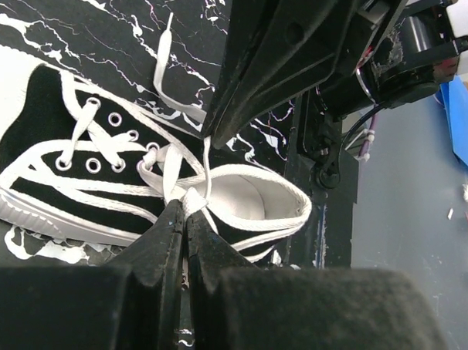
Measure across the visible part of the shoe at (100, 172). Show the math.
Actual size ≈ 8.9 cm
Opposite edges: (69, 237), (134, 105)
Size in the image = √((134 − 69)² + (237 − 105)²) = 147 px
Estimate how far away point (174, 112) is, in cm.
29.2
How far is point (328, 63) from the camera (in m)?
0.176
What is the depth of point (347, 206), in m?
0.403
